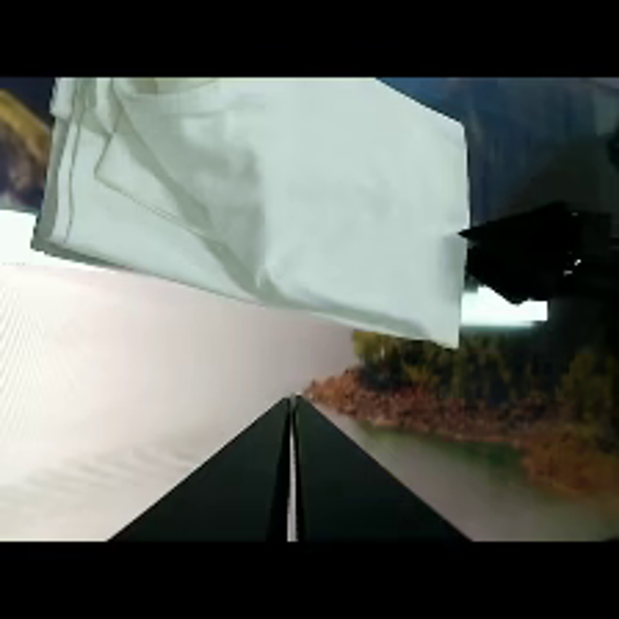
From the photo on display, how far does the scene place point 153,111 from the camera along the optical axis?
391mm

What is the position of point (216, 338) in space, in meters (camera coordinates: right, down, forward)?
(-0.050, 0.013, 0.461)

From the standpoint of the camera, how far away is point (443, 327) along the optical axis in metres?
0.546

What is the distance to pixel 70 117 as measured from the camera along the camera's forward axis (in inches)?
15.47

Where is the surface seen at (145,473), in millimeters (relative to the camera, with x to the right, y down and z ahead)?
(-92, 99, 427)

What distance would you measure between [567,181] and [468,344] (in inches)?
10.13

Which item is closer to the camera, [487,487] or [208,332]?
[208,332]

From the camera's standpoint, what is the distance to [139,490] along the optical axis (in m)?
0.424

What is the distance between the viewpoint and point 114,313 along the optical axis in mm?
421

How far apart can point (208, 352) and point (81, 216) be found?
12.6cm

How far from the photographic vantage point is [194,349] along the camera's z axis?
1.481 ft

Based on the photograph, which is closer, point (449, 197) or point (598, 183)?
point (449, 197)

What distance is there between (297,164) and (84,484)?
0.252m

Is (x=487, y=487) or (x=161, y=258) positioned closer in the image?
(x=161, y=258)

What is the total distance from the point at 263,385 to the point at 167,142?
183 mm

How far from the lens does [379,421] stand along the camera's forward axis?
0.556 m

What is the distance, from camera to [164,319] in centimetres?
44.0

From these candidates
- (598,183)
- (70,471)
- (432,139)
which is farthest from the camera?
(598,183)

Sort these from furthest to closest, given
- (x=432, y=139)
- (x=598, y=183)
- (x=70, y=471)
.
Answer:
(x=598, y=183) > (x=432, y=139) > (x=70, y=471)

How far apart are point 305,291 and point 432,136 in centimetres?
18.9

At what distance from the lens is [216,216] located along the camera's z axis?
433 millimetres

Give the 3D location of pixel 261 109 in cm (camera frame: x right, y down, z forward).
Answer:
(-1.8, -13.8, 43.5)

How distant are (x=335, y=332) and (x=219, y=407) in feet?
0.405
